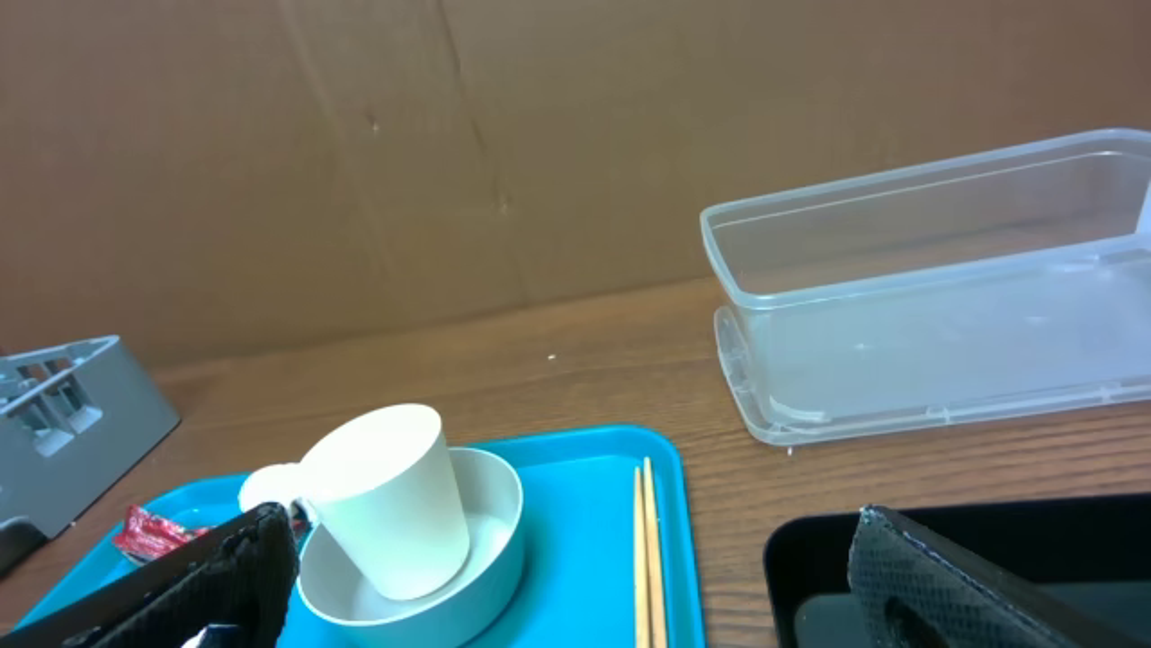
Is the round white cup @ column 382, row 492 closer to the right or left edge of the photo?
left
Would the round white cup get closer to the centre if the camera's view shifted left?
yes
